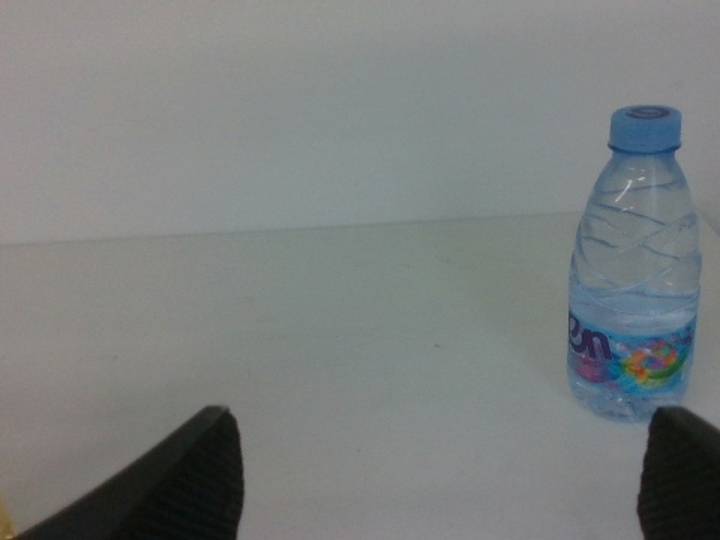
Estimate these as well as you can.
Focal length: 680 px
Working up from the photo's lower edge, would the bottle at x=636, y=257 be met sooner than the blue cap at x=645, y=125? yes
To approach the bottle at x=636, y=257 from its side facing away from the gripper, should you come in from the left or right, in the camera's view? right
